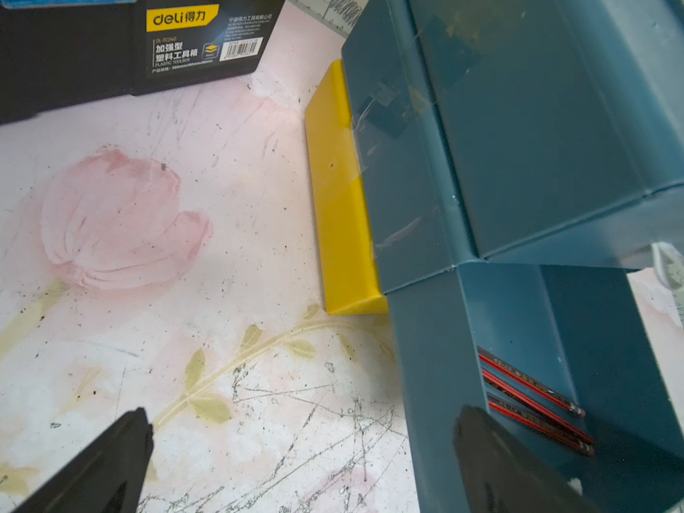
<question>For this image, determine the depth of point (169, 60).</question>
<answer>It's about 23.9 cm away.</answer>
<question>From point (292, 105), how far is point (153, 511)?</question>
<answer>About 34.0 cm, straight-line.</answer>
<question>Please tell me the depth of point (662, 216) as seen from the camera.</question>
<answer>Point (662, 216) sits about 13.6 cm away.</answer>
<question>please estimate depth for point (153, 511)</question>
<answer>Estimated at 18.8 cm.</answer>
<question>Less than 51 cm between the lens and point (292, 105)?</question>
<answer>yes</answer>
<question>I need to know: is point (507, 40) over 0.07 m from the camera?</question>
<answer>yes</answer>
